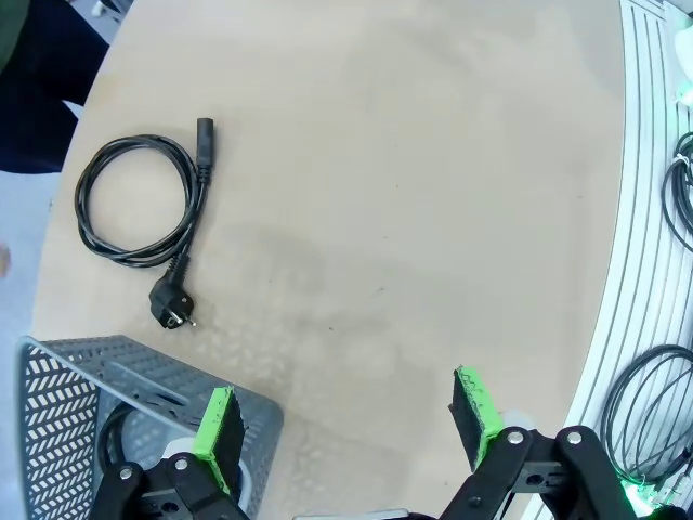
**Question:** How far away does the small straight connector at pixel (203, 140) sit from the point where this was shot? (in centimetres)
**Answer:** approx. 32.3cm

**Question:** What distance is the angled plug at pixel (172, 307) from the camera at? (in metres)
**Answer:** approx. 0.315m

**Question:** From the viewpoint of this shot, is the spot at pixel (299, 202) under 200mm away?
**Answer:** nope

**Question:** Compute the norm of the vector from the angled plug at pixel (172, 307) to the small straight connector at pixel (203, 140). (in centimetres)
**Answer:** approx. 15.2cm

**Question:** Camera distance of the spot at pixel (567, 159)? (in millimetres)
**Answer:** approx. 321mm

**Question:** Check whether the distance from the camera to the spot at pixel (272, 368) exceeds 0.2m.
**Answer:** yep

